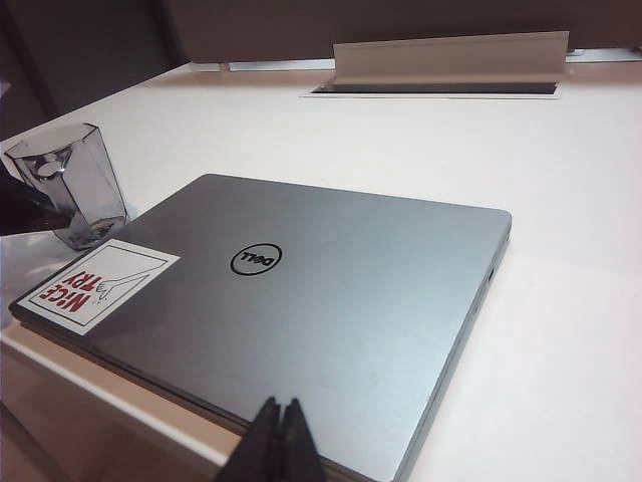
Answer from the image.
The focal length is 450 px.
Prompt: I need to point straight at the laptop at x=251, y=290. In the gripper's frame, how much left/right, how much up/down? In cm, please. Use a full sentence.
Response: The alignment correction needed for the laptop at x=251, y=290 in the gripper frame is 4.7 centimetres to the left and 11.2 centimetres down.

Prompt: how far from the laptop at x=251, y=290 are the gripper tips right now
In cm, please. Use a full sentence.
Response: Measured from the fingertips, the laptop at x=251, y=290 is 22.3 centimetres away.

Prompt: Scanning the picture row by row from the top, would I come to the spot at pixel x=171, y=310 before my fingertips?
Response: Yes.

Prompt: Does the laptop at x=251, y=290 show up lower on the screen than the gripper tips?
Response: No.

